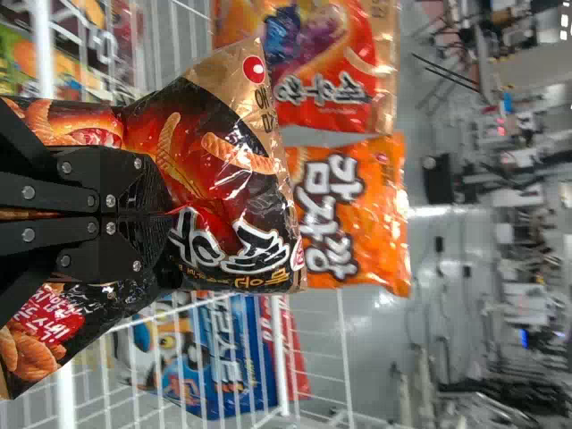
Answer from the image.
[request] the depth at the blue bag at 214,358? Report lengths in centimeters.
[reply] 45.2 cm
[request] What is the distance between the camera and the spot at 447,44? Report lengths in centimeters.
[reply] 434.5 cm
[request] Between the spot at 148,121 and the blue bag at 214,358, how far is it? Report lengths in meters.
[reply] 0.348 m
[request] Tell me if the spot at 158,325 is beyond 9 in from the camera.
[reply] yes
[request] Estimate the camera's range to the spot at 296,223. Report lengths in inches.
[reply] 8.6 in
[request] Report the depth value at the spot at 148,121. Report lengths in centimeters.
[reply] 20.2 cm
